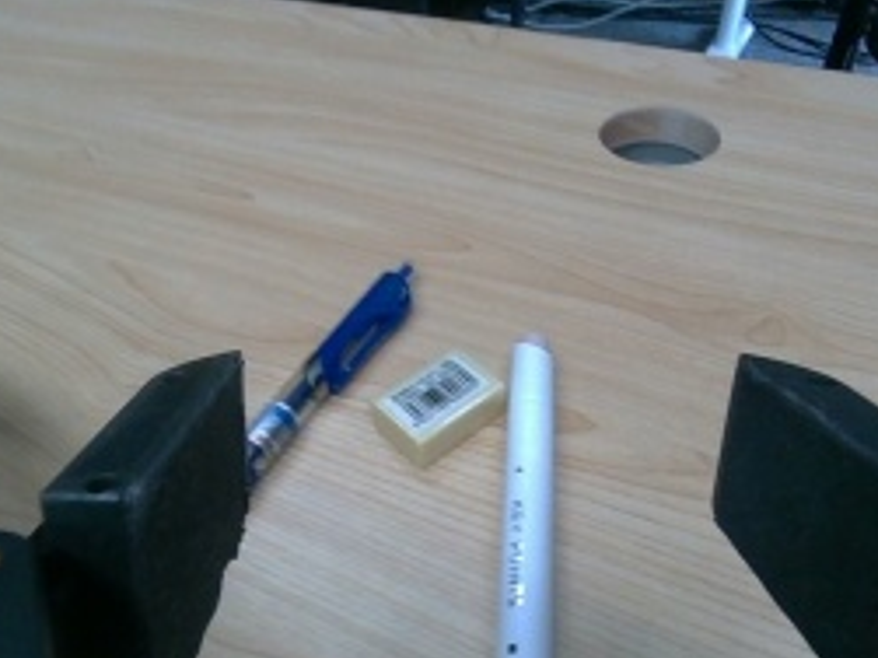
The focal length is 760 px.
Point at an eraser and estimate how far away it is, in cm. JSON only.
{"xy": [442, 404], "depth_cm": 21.0}
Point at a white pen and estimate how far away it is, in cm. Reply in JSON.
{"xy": [526, 649], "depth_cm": 16.2}
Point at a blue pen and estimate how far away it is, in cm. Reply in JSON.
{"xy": [369, 323], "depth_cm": 24.3}
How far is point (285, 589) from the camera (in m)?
0.189
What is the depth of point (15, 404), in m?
0.242
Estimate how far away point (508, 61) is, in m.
0.385
